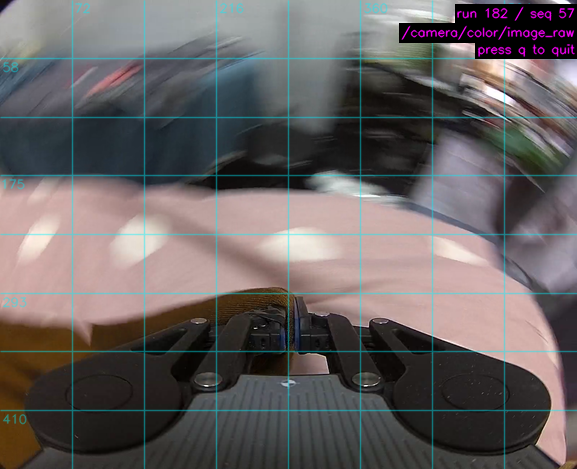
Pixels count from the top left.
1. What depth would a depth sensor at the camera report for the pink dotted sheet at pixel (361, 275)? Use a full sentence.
As far as I can tell, the pink dotted sheet at pixel (361, 275) is 23.3 centimetres from the camera.
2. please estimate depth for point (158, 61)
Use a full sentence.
Along the camera's viewing axis, point (158, 61) is 62.3 centimetres out.
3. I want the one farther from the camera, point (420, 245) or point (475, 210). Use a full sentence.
Of the two, point (420, 245) and point (475, 210), the farther is point (475, 210).
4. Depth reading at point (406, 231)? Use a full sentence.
The scene depth at point (406, 231) is 29.8 centimetres.
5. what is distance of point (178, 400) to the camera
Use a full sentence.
The estimated depth of point (178, 400) from the camera is 4.7 centimetres.
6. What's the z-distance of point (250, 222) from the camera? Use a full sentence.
The distance from the camera to point (250, 222) is 29.9 centimetres.
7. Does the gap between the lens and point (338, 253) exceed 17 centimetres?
Yes
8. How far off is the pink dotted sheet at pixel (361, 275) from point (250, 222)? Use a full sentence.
Measured point to point, point (250, 222) and the pink dotted sheet at pixel (361, 275) are 13.5 centimetres apart.
